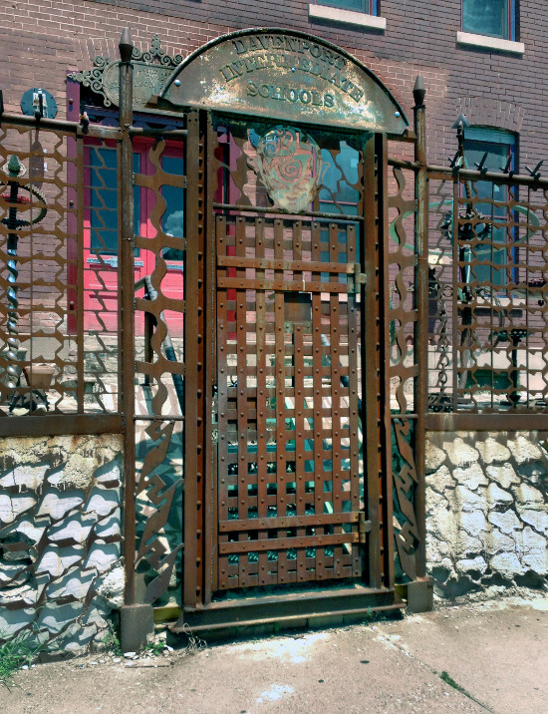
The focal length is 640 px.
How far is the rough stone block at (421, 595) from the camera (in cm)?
419.9
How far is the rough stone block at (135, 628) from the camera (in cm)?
359.4
